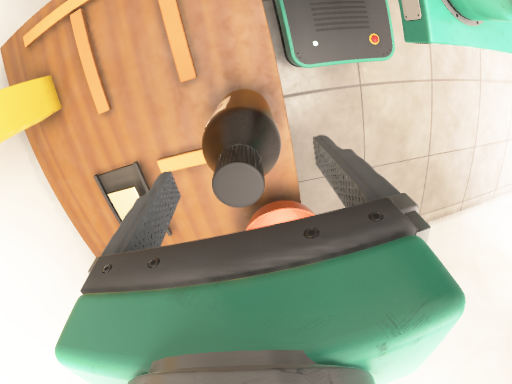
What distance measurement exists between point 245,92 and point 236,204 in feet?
0.709

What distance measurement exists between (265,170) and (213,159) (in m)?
0.054

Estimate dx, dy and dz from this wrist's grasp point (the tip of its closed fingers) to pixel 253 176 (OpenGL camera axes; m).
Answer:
(0.008, -0.007, -0.002)

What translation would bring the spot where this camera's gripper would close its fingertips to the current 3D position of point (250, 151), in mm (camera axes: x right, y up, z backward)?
(5, 16, -22)

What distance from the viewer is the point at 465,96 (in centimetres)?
109.7

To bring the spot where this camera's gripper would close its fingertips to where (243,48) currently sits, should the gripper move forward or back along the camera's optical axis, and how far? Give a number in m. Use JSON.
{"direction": "forward", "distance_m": 0.170}

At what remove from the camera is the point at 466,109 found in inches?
44.96

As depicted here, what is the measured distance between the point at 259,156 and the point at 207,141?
0.063 m

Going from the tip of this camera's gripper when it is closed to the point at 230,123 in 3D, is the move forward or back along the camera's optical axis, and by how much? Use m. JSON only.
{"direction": "forward", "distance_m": 0.047}

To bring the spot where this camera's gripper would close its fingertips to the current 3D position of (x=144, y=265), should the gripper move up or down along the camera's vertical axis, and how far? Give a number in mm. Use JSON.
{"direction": "down", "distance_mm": 43}

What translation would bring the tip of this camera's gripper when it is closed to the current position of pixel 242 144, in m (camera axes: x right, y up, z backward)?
(-0.002, 0.024, -0.030)

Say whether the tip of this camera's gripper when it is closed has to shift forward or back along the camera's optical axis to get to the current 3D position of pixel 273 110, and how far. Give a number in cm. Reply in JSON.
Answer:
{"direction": "forward", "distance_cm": 22.8}

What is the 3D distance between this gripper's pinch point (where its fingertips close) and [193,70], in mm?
270

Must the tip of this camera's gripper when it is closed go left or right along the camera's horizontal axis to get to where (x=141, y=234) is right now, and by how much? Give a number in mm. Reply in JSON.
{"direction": "left", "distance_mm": 51}

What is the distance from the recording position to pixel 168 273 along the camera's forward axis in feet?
0.218

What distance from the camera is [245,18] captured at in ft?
1.075

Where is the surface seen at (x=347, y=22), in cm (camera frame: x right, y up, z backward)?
(35.7, 66.2, -74.7)

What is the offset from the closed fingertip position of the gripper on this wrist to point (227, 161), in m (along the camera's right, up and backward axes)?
(-0.012, 0.005, -0.001)

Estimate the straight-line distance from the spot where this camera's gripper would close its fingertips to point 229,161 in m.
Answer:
0.012

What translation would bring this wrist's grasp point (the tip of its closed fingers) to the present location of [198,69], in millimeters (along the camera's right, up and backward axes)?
(-88, 188, -186)
